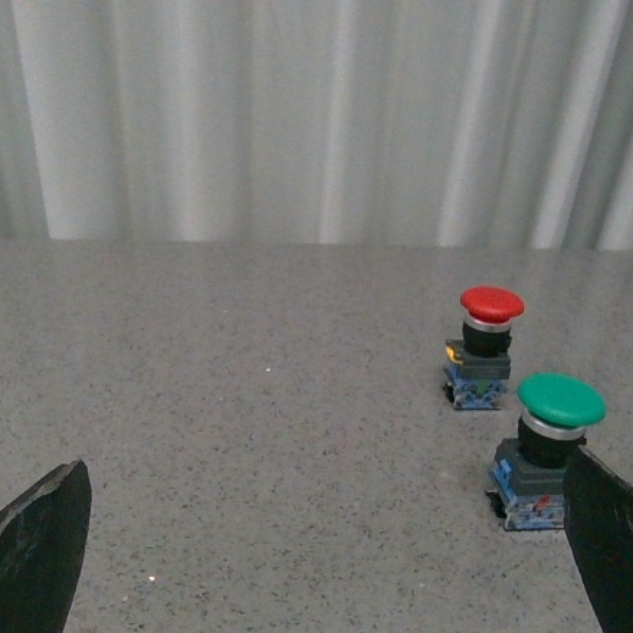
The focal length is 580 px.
The range from the camera to the green-capped button at pixel (545, 451) is 27.4 cm.
To be in line with the green-capped button at pixel (545, 451), the fingertips should slide 12.6 cm to the right.
Straight-line range from the fingertips to the red-capped button at pixel (484, 347): 29.7 cm.
